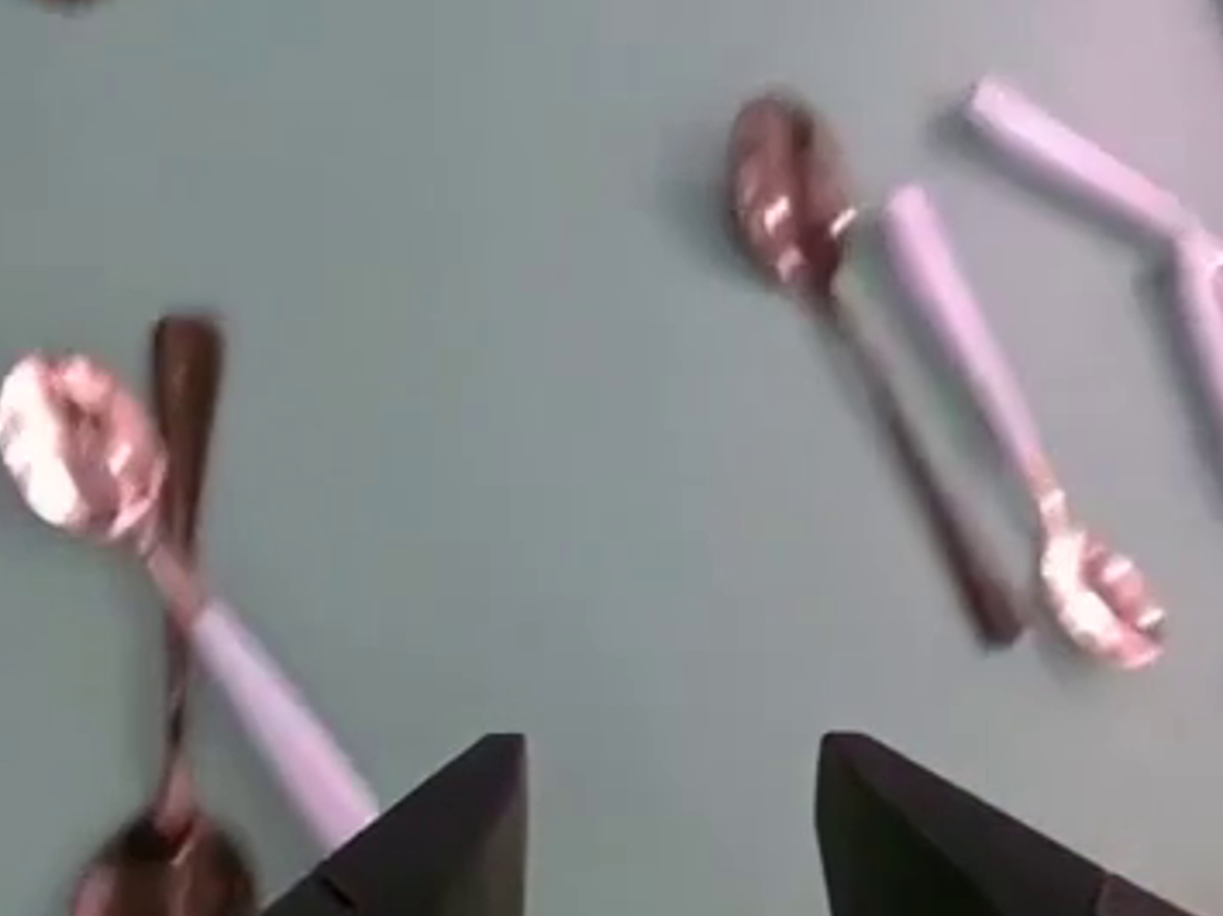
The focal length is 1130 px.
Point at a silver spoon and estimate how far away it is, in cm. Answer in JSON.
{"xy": [1107, 611], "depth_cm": 33.0}
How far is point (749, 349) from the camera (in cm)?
31.9
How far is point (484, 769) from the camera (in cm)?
9.6
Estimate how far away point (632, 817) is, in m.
0.282
